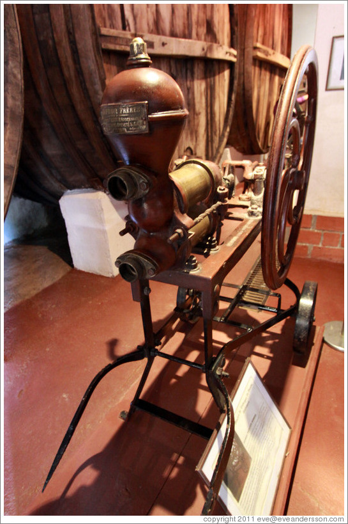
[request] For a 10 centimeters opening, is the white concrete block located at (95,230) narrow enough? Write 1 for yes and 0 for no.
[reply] 0
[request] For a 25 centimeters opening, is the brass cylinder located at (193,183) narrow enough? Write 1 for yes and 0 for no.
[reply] 1
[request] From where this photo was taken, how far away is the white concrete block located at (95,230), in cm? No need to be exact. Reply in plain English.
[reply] Along the camera's viewing axis, the white concrete block located at (95,230) is 201 centimeters out.
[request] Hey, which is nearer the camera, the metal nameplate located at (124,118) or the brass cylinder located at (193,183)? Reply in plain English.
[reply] Comparing how far the metal nameplate located at (124,118) and the brass cylinder located at (193,183) are from the camera, the nearer is the metal nameplate.
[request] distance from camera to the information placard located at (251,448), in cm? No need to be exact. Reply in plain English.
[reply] The distance from the camera to the information placard located at (251,448) is 108 centimeters.
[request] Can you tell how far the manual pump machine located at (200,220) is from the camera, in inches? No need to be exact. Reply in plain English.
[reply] The range from the camera to the manual pump machine located at (200,220) is 41 inches.
